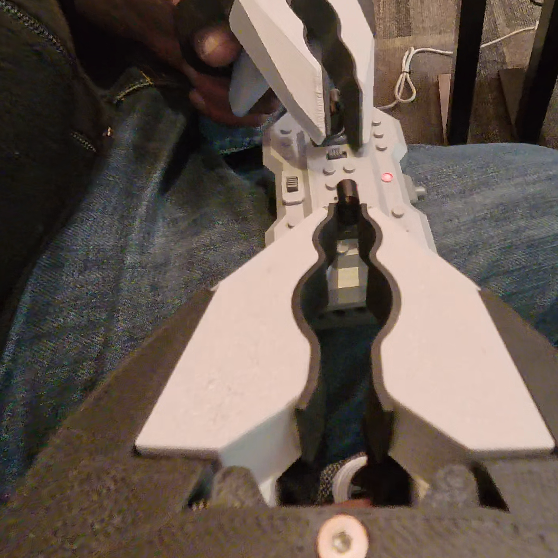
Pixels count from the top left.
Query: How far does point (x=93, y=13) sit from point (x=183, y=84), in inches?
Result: 2.8 in
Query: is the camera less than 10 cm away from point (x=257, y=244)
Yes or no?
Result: no
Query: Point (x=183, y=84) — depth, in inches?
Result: 10.8 in
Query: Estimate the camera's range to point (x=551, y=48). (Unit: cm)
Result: 81.0 cm
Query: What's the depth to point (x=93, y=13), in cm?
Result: 27.9 cm
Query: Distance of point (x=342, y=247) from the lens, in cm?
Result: 14.5 cm
